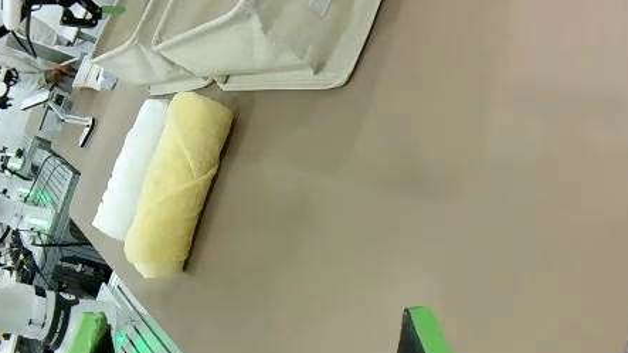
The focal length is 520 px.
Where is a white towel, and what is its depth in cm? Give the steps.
Location: (131, 167)
Edge pixels: (107, 234), (159, 99)
Apparent size = sqrt((159 - 107)^2 + (234 - 99)^2) = 145 px
True size ≈ 20.4 cm
Distance = focal length * true size / apparent size = 520 * 20.4 / 145 = 73.2 cm
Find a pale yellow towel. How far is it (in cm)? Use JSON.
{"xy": [175, 183], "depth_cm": 58.9}
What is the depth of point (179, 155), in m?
0.593
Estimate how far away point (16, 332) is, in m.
0.964
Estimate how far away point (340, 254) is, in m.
0.412
